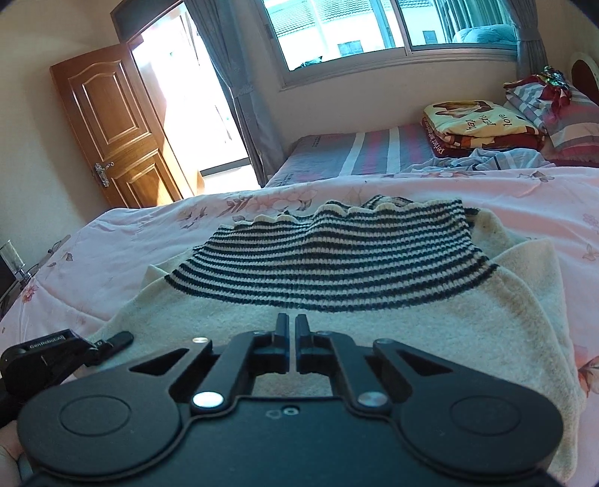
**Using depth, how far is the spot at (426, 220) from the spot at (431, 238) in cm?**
2.6 centimetres.

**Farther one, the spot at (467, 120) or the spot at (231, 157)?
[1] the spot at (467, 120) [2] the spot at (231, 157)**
[2] the spot at (231, 157)

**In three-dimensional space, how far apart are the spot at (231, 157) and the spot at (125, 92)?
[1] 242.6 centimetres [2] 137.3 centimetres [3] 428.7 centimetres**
[2] 137.3 centimetres

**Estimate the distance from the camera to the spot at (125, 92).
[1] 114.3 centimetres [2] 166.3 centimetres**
[2] 166.3 centimetres

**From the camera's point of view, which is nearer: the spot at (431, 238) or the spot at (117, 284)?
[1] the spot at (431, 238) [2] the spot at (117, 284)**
[1] the spot at (431, 238)

